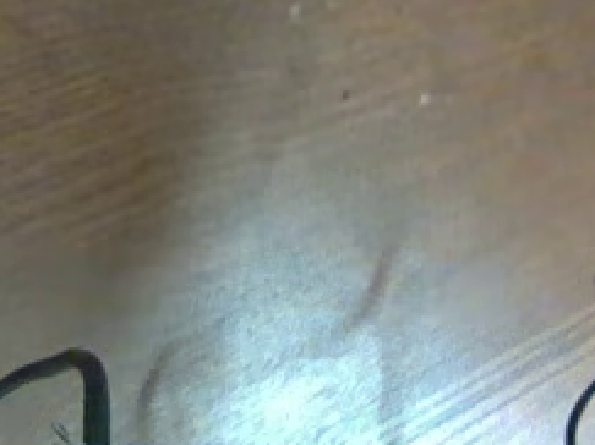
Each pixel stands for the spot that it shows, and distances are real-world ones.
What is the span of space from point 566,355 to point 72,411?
299 millimetres

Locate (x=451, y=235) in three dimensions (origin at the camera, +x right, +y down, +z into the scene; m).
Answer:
(0.069, 0.006, 0.400)

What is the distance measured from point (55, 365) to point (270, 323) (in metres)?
0.096

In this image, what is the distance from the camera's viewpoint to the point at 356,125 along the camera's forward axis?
35.3 cm

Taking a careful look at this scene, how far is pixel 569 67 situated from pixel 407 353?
0.181 m

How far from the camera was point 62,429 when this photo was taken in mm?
266

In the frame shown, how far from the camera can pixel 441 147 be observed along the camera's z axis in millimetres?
391

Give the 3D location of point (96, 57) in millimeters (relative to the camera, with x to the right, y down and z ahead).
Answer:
(-69, -57, 266)

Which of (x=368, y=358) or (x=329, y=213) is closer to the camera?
(x=329, y=213)

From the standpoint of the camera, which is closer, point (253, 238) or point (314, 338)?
point (253, 238)

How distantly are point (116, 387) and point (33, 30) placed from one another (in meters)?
0.128

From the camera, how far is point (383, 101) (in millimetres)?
362

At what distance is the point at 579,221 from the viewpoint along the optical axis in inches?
18.53

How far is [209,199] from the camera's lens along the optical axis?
0.303 m

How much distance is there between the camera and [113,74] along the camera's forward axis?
0.271 metres

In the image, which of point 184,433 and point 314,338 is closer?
point 184,433

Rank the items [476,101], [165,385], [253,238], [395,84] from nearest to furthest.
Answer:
[165,385]
[253,238]
[395,84]
[476,101]

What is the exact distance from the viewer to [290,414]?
1.109 feet

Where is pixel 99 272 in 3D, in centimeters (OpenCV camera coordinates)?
(-6.9, 1.8, 27.2)

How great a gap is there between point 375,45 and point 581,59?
15.4cm

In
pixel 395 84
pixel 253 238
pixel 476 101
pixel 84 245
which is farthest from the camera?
pixel 476 101

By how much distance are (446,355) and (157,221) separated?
0.178m

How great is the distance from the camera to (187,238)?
0.297 meters
